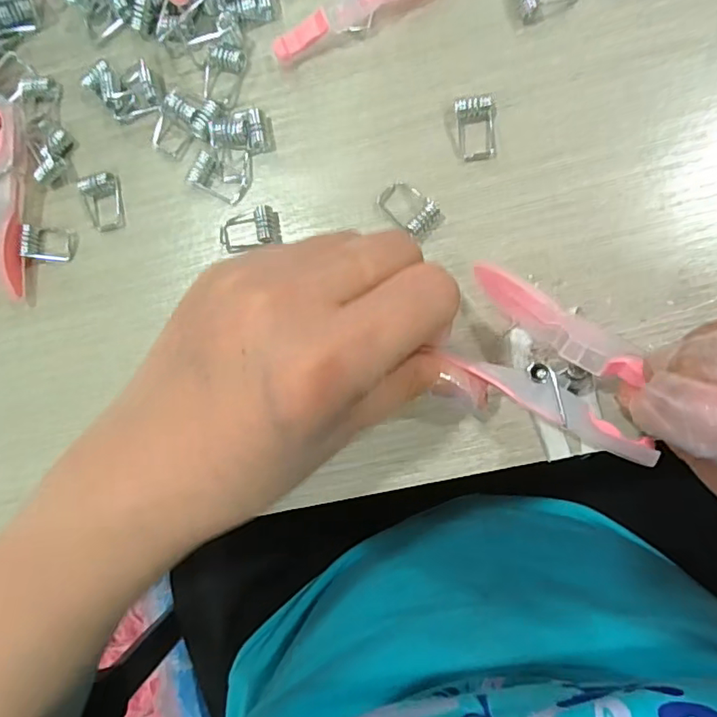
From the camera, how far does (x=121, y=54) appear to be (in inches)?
9.04

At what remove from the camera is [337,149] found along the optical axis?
0.708 ft

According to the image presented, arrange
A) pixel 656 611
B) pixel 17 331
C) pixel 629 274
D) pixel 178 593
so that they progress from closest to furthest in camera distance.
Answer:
1. pixel 629 274
2. pixel 17 331
3. pixel 656 611
4. pixel 178 593

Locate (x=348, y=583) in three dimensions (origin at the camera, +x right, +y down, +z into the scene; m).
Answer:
(-0.006, 0.133, 0.320)

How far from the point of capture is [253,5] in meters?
0.22

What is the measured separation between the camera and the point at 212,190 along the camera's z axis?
218 millimetres

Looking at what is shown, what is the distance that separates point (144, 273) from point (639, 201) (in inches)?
7.63

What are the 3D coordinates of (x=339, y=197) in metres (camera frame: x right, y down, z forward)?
(-0.007, -0.064, 0.213)

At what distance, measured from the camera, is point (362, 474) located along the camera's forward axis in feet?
0.68

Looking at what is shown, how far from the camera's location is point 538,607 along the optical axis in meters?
0.26

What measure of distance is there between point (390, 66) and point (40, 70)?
0.506 ft

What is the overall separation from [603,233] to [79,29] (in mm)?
234

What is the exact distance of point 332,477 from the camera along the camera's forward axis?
0.678 feet

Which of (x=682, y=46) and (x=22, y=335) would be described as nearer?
(x=682, y=46)

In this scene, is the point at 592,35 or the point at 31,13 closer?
the point at 592,35

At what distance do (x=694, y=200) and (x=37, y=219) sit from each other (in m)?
0.26

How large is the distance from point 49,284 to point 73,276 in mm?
12

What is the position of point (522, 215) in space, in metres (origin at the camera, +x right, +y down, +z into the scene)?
(0.062, -0.054, 0.203)

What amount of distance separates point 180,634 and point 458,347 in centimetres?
44.8

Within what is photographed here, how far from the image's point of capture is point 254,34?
222 millimetres

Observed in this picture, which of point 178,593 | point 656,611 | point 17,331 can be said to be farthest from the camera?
point 178,593

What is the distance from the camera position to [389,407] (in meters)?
0.17

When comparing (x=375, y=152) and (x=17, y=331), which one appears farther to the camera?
(x=17, y=331)
